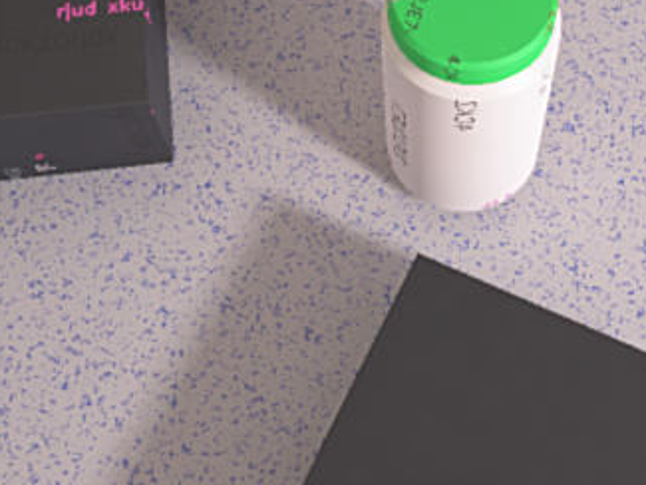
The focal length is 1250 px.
camera depth of point x=346, y=201 - 21.7 in
camera depth of the jar near x=468, y=62 - 16.9 in
camera depth of point x=571, y=305 - 20.8 in
camera depth of point x=587, y=239 - 21.2 in
camera depth of point x=275, y=281 - 21.3 in
camera depth of point x=629, y=438 - 18.3 in
3D dist point x=571, y=305 to the jar near x=468, y=62 - 5.7 in
depth reading for point x=132, y=20 - 20.7 in
